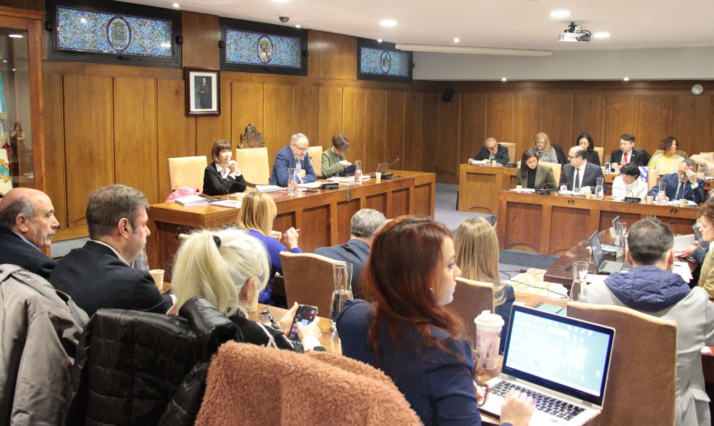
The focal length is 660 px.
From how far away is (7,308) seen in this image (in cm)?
171

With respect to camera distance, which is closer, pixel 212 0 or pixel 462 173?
pixel 212 0

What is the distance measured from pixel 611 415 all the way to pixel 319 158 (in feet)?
20.3

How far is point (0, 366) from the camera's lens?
1678 mm

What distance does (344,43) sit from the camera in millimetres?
9570

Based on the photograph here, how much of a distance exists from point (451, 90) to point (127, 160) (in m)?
7.38

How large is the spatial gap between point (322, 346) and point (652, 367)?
1.11 m

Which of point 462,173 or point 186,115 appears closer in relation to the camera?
point 186,115

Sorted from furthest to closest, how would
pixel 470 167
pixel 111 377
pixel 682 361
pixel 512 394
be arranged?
1. pixel 470 167
2. pixel 682 361
3. pixel 512 394
4. pixel 111 377

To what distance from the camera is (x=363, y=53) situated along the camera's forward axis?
33.3ft

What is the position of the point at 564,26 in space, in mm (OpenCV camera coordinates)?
(2410, -2159, 7648)

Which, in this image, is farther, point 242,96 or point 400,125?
point 400,125

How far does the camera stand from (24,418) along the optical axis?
163cm

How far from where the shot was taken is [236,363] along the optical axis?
1023 mm

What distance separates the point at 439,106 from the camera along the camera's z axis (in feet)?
41.9

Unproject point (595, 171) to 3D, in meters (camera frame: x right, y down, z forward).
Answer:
(2.66, -0.46, 7.34)

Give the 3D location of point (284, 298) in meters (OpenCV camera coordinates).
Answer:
(-0.42, 0.50, 3.85)

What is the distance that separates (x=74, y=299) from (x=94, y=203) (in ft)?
1.41

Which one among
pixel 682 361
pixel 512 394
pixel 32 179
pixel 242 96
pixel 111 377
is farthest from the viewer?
pixel 242 96

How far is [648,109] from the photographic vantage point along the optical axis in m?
11.1

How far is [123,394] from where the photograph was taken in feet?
4.74

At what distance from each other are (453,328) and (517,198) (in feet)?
18.6

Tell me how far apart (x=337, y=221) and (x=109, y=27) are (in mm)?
2885
